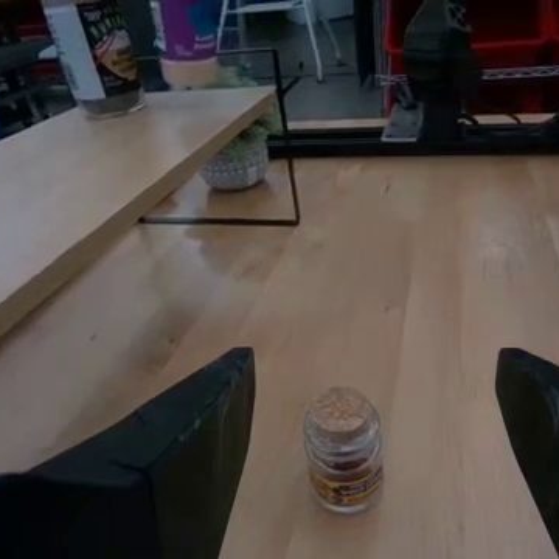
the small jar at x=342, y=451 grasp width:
3.7 cm.
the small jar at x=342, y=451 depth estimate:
24.1 cm.
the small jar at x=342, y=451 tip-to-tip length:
6.6 cm.
